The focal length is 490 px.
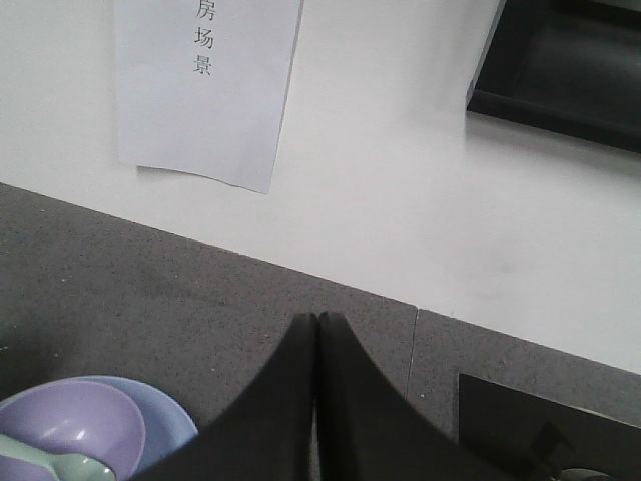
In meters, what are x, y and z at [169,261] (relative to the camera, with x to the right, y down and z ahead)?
(-0.213, 0.051, 0.695)

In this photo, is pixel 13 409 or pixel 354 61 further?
pixel 354 61

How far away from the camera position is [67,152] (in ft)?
2.368

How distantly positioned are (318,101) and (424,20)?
0.480 feet

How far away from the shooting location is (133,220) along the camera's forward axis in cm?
75.5

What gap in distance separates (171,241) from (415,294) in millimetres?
361

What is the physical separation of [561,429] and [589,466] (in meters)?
0.048

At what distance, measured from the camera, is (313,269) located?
71.6 cm

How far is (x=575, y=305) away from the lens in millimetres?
638

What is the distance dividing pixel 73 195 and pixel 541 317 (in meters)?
0.695

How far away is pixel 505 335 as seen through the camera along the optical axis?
0.681 meters

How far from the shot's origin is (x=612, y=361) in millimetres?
664

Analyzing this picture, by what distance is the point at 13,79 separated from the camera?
0.684 meters

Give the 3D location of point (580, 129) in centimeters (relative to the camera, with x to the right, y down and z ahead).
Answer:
(24.4, -9.0, 47.5)

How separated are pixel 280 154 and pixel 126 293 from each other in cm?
26.3

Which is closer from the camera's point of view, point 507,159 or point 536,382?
point 507,159

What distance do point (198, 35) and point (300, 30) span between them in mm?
121

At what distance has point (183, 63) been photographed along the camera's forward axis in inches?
23.50

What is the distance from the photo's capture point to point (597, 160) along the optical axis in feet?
1.793

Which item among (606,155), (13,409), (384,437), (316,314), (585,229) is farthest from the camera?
(316,314)

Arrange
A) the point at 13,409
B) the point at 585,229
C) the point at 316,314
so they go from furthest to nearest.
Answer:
1. the point at 316,314
2. the point at 585,229
3. the point at 13,409

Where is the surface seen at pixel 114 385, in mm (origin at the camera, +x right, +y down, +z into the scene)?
(-200, 155, 481)
